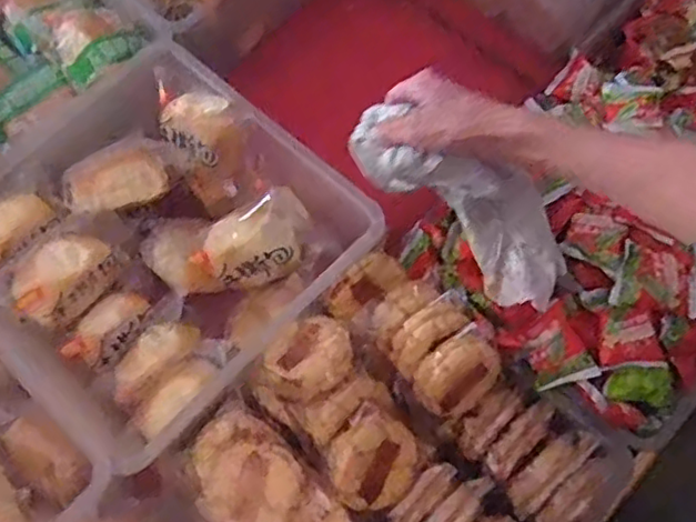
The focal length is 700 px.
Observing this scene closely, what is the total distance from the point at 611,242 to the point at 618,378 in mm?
116

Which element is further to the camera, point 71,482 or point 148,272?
point 148,272

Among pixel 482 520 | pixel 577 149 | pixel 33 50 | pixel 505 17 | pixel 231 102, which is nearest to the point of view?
pixel 577 149

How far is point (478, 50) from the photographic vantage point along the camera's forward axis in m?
0.872

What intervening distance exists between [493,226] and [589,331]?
128mm

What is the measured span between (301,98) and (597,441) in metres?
0.580

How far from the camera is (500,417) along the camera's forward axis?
1.995 feet

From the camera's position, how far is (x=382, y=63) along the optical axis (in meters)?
0.930

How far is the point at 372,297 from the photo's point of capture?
0.602 metres

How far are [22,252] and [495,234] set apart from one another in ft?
1.348

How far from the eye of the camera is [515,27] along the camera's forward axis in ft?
2.664

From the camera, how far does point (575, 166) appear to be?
0.468 meters

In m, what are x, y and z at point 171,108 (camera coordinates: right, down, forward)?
(-0.161, -0.139, 0.643)

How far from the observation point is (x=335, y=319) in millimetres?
588

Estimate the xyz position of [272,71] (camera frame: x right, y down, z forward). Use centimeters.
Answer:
(-9.9, -24.9, 92.6)

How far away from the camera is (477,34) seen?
855 mm

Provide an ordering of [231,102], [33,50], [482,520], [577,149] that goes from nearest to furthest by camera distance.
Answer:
1. [577,149]
2. [482,520]
3. [231,102]
4. [33,50]

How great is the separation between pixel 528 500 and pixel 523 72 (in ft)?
1.680

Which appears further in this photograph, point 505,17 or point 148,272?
point 505,17

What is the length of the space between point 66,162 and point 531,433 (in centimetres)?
48.7

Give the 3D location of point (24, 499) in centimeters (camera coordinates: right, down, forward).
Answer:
(-26.6, 19.6, 58.3)

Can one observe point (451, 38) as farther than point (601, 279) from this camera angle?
Yes

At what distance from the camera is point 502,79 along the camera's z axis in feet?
2.905
